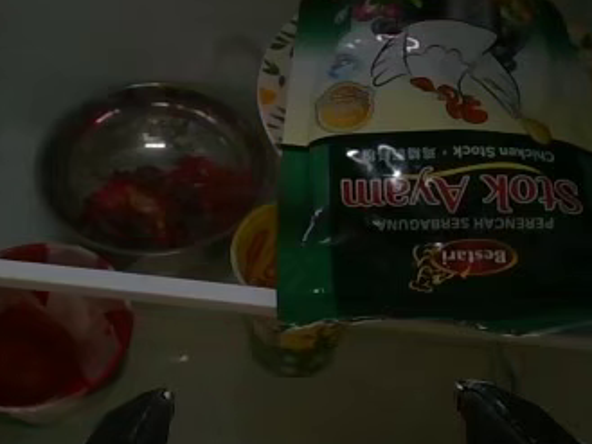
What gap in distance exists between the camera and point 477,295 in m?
0.255

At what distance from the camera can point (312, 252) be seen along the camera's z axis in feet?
0.855

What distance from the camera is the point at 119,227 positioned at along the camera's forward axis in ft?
1.551

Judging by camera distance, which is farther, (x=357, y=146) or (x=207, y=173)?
(x=207, y=173)

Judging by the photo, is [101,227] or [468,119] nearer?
[468,119]

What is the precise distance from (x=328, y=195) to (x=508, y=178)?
65mm

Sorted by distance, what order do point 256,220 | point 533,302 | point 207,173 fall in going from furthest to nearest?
point 207,173, point 256,220, point 533,302

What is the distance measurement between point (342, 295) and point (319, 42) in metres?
0.112

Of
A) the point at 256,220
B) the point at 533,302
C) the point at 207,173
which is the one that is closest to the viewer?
the point at 533,302

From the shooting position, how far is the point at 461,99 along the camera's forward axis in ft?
0.927

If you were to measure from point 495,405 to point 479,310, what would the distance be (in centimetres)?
15.9

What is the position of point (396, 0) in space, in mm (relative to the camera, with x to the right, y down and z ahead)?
(39, -87, 297)

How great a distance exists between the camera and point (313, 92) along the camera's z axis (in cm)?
28.9

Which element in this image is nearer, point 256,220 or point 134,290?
point 134,290

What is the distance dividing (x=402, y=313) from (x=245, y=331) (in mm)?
210

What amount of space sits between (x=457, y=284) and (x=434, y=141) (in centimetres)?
5.5

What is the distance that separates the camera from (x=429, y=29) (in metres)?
0.291

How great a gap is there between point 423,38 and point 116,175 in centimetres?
25.9

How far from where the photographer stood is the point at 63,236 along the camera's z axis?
0.474 metres

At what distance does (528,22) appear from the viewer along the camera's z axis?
30.4cm

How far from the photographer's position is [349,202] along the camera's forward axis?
269mm

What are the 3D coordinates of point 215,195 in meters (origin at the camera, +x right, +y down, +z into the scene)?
(-0.054, -0.018, 0.482)

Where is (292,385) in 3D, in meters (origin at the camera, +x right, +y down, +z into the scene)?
(-0.003, 0.114, 0.499)
